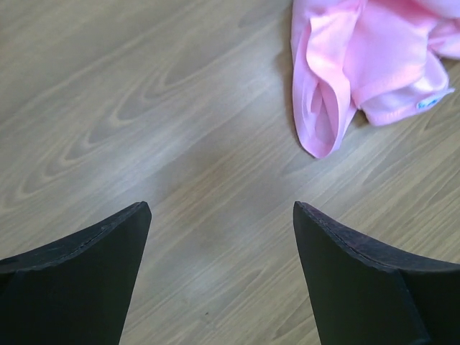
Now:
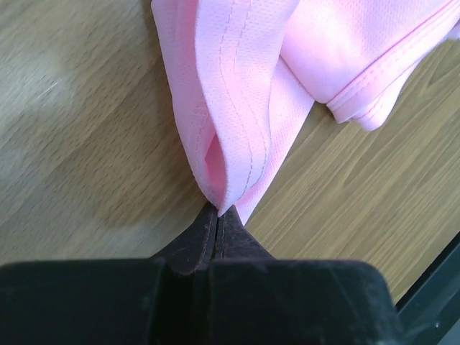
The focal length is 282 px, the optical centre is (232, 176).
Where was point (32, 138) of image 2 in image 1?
[203, 117]
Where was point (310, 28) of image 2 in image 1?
[333, 81]
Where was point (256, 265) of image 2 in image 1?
on the gripper
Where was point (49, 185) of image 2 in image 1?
[203, 140]
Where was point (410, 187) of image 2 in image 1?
[421, 201]
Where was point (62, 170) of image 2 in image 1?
[210, 134]
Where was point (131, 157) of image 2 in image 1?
[240, 135]
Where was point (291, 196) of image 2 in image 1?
[325, 180]
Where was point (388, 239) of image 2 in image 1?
[406, 242]
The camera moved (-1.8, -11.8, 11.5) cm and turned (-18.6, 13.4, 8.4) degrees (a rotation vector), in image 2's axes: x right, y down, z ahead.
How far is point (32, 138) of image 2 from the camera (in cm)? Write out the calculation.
In image 1: (203, 117)
Lens distortion: small
Without the rotation = (203, 117) rotated by (18.6, -13.4, -8.4) degrees = (106, 15)
Disparity in y = 15 − 138 = -123 px
Pixels from centre = 15 − 176 = -161 px
Depth = (focal length × move down − pixels from centre × move ahead) ÷ disparity = (282 × (-11.8) − (-161) × 11.5) ÷ (-123) = (-3327.6 − (-1851.5)) ÷ (-123) = -1476.1 ÷ (-123) = 12.0 cm
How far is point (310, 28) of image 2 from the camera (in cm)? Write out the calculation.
In image 1: (333, 81)
Lens distortion: small
Without the rotation = (333, 81) rotated by (18.6, -13.4, -8.4) degrees = (251, -41)
Disparity in y = -41 − 28 = -69 px
Pixels from centre = -41 − 176 = -217 px
Depth = (focal length × move down − pixels from centre × move ahead) ÷ disparity = (282 × (-11.8) − (-217) × 11.5) ÷ (-69) = (-3327.6 − (-2495.5)) ÷ (-69) = -832.1 ÷ (-69) = 12.1 cm
